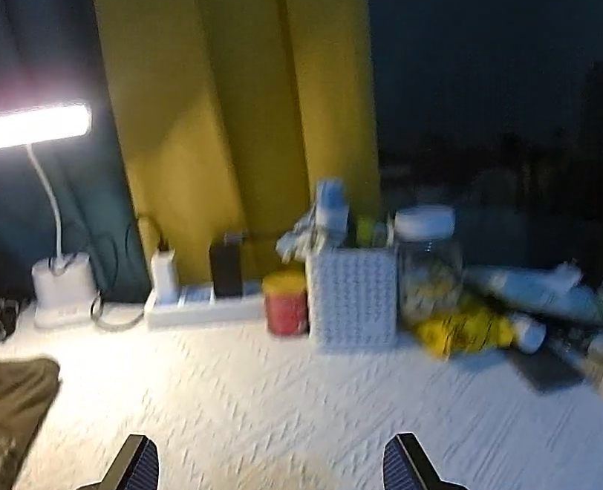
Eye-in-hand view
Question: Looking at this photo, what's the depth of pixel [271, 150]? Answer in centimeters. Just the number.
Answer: 57.0

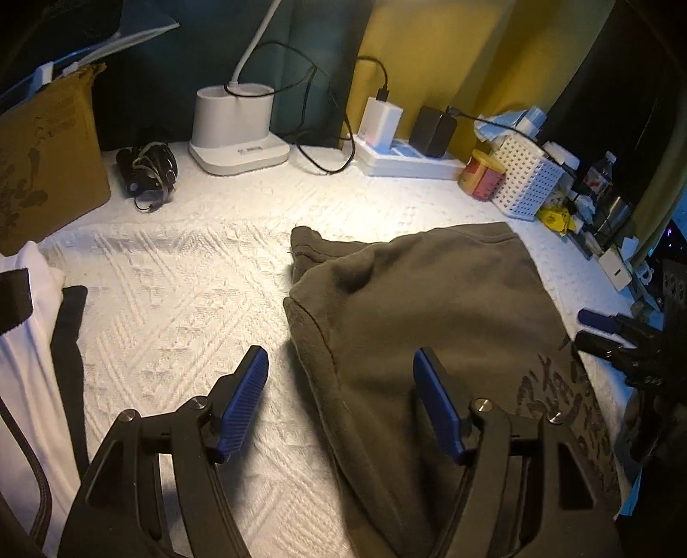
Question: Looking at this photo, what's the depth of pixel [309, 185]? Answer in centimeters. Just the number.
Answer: 24.3

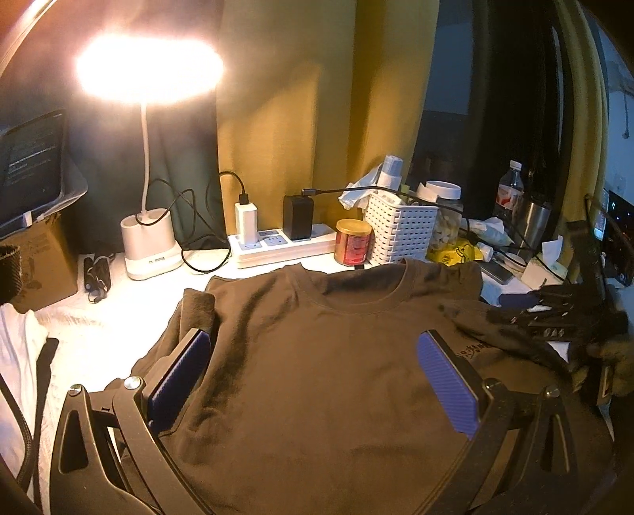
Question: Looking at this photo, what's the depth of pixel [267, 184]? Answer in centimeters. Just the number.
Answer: 36.6

